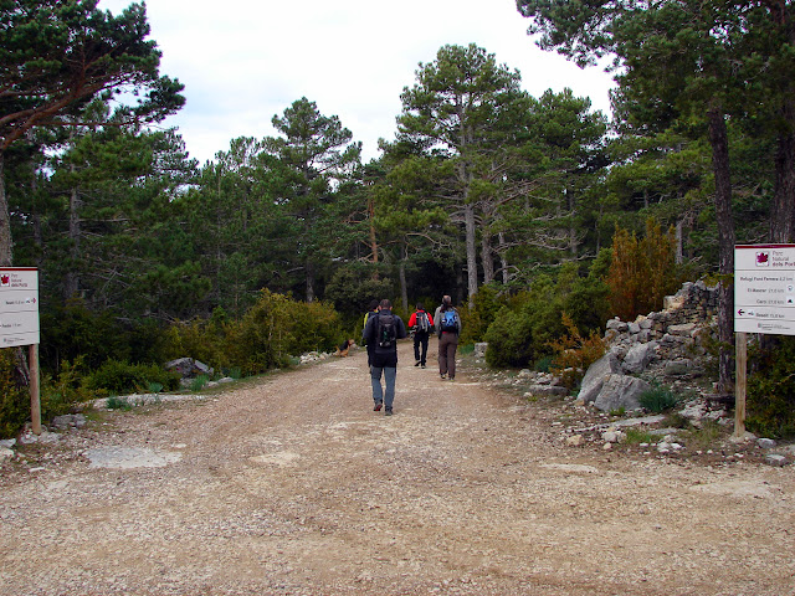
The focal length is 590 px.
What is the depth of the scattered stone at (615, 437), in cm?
674.6
